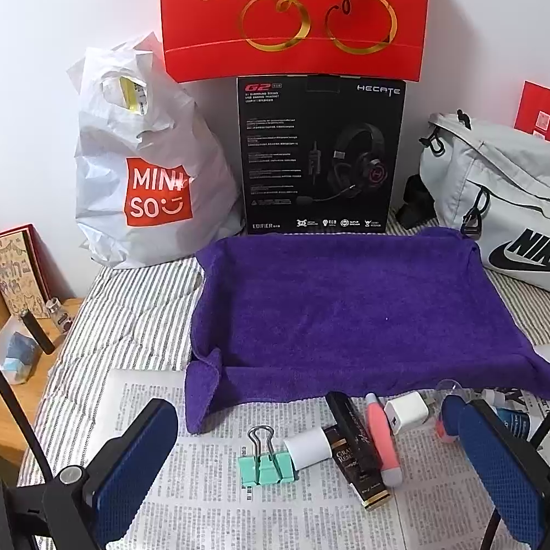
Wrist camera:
Query: How far is the mint binder clip at (265, 468) located from the small white roll at (308, 446) in millimetres? A rough figure will do. Return JSON.
Result: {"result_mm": 38}
Query: If I'm looking through this camera, how far away is the newspaper at (270, 545) in millimetres? A rough figure will do. Return JSON.
Result: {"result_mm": 203}
Query: Let me know the depth of the small white roll at (308, 446). Answer in millimetres. A rough figure will do. Return JSON.
Result: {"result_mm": 243}
Query: Give your best guess for how wide the small white roll at (308, 446) is. Answer in millimetres. A rough figure will do. Return JSON.
Result: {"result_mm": 31}
